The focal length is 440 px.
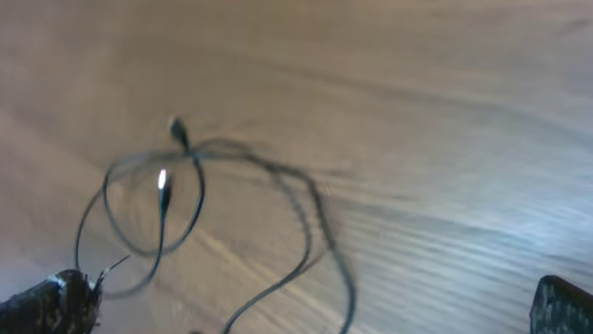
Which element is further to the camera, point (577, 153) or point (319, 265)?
point (319, 265)

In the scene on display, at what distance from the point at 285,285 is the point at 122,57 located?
439mm

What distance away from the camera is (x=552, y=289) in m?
0.087

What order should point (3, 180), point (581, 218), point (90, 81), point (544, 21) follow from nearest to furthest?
point (581, 218) < point (544, 21) < point (90, 81) < point (3, 180)

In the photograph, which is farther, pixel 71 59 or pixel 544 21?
pixel 71 59

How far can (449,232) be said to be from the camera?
37.3 centimetres

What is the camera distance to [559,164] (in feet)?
1.108

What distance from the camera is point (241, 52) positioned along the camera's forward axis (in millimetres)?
541

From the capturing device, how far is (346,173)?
1.425 ft

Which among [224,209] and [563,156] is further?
[224,209]

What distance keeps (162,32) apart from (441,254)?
0.486 meters

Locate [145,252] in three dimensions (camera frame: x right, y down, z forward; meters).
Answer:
(-0.184, 0.104, 0.559)

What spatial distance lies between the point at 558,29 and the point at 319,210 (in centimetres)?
26.9

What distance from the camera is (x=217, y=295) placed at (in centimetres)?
48.9

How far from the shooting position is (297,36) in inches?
19.69

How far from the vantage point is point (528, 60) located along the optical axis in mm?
363

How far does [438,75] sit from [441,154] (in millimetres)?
76

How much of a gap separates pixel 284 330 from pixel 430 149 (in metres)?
0.222

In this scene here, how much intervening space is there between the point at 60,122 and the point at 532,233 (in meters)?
0.687

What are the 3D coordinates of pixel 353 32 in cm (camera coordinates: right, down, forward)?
(6.2, -14.5, 46.2)

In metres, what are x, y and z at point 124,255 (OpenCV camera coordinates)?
(-0.215, 0.111, 0.577)

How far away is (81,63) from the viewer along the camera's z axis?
72.4cm

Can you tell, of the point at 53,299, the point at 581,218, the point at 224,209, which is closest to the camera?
the point at 53,299
